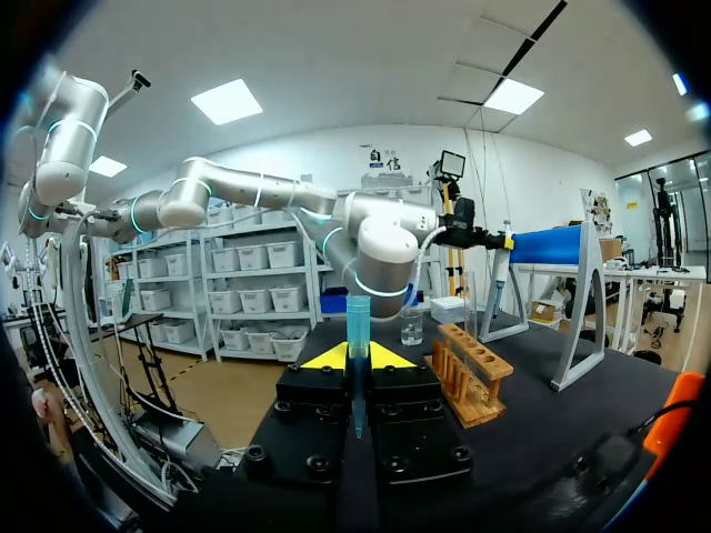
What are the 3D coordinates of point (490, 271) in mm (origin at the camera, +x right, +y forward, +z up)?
(1593, 2557, -144)

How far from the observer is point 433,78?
1675 mm

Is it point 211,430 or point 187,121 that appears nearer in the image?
point 211,430

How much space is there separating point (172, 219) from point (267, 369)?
6.289 feet

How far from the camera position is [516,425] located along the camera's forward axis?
8.04 inches

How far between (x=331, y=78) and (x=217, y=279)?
253.8 cm

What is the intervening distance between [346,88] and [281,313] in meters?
2.27

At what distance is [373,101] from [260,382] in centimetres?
296.0

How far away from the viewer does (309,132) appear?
8.504 feet

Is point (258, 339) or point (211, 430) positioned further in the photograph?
point (258, 339)

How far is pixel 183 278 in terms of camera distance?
78.90 inches

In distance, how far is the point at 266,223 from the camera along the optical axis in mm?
2061

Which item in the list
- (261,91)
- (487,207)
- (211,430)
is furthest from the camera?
(487,207)

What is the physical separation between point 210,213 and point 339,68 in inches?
74.28

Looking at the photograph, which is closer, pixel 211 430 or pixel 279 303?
pixel 211 430

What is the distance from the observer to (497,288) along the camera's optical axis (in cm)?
49.4

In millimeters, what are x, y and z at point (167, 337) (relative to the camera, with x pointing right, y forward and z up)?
(-2429, 2081, -973)

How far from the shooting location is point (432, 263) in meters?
2.44

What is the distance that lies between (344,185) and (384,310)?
2.37 m

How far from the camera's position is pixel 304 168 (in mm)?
2582

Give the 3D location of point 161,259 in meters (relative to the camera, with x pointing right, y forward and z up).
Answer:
(-2.498, 2.165, 0.005)

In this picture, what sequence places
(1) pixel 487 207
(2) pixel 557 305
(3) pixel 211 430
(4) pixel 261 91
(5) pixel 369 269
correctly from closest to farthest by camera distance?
(5) pixel 369 269 → (3) pixel 211 430 → (4) pixel 261 91 → (2) pixel 557 305 → (1) pixel 487 207

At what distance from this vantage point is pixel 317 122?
2.44 meters
